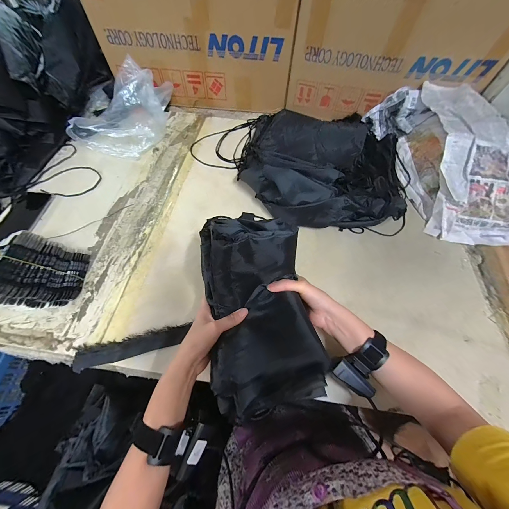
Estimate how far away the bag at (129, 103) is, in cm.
67.1
